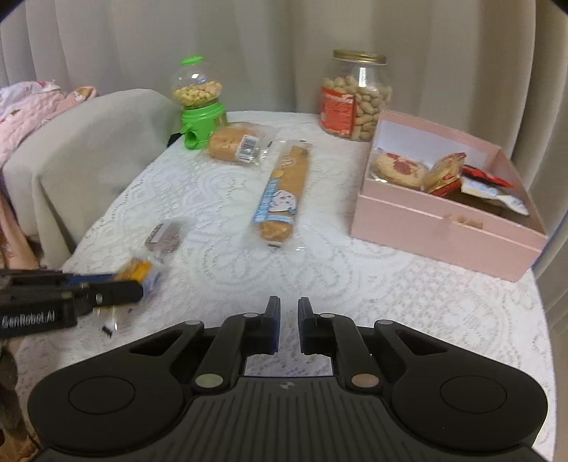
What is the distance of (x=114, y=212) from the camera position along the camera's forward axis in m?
0.295

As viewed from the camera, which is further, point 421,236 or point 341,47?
point 341,47

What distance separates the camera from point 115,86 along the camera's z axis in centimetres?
41.9

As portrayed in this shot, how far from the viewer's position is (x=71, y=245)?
10.16 inches

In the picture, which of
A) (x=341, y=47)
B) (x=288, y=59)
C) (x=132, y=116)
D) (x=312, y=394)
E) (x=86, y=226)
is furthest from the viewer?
(x=288, y=59)

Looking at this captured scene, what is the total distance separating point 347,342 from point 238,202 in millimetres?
244

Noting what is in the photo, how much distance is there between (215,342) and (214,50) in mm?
528

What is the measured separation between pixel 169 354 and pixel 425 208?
211mm

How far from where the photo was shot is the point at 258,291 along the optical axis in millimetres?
215

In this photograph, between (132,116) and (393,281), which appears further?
(132,116)

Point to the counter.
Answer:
[355,269]

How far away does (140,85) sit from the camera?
1.435ft

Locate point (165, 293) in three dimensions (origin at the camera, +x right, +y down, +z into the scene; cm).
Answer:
(-10.6, 4.7, 21.5)

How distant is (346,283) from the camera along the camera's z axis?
0.217 m

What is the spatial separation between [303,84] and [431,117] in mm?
252

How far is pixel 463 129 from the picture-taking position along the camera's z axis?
0.407 m

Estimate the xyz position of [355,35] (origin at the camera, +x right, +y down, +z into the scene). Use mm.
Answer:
(121, -354, 352)

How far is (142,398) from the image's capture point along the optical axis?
4.5cm
